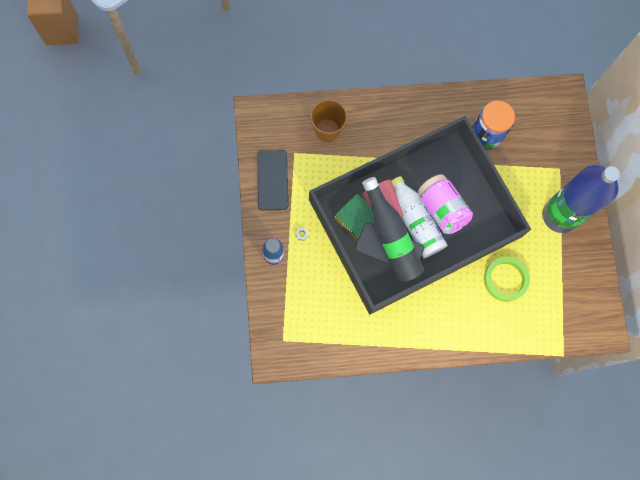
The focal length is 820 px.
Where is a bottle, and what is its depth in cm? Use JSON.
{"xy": [273, 251], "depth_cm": 175.4}
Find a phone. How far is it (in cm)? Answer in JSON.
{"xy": [272, 180], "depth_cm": 188.2}
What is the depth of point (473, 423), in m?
2.516
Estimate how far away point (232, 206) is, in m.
2.648
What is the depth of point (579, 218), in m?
1.755
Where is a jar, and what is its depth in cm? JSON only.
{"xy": [445, 204], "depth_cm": 174.9}
